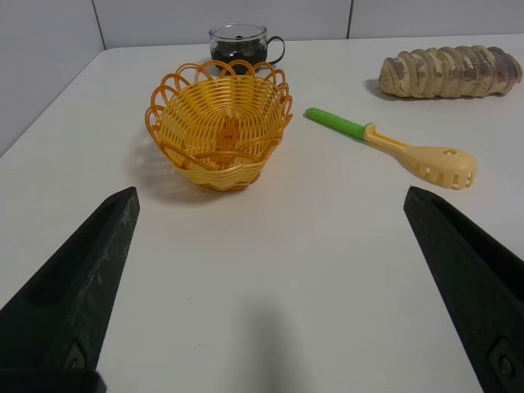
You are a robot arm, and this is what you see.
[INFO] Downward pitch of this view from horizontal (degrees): 39 deg
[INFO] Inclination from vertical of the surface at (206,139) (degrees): 78 deg
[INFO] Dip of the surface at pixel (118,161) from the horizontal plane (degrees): 0 deg
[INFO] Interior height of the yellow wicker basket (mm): 39 mm
